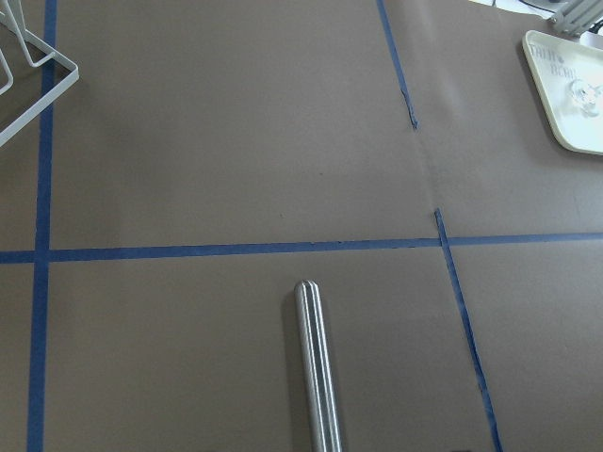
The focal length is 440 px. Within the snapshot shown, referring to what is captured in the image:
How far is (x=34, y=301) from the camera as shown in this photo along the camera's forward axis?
331mm

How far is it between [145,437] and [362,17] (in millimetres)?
544

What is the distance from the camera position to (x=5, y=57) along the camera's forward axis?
38.4cm

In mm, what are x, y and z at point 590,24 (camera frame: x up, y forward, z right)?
(354, 752, 499)

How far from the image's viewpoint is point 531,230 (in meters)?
0.564

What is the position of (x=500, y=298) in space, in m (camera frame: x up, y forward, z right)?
(-0.081, 0.504, 0.229)

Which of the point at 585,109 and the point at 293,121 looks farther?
the point at 585,109

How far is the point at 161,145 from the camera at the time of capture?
41.3 cm

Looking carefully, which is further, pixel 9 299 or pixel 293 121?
pixel 293 121

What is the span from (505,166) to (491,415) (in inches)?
12.58

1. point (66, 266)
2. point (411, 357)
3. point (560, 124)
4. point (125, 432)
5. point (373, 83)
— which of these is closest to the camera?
point (125, 432)

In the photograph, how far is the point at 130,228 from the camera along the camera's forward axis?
1.235 feet

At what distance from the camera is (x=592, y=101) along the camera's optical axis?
722 mm

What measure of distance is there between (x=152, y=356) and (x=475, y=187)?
42.3cm

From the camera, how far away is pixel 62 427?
1.020ft

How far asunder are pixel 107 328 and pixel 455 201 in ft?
1.320

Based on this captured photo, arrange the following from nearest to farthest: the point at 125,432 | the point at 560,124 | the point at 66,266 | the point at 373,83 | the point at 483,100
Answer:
the point at 125,432
the point at 66,266
the point at 373,83
the point at 483,100
the point at 560,124

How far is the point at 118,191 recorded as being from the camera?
1.258ft

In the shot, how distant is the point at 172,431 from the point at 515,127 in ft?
1.906

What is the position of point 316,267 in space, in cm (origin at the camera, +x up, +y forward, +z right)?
(-3.9, 43.0, 1.4)

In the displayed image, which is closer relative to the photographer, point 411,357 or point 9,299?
point 9,299

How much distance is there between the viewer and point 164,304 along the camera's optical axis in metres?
0.365

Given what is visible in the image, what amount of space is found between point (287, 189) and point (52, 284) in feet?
0.740
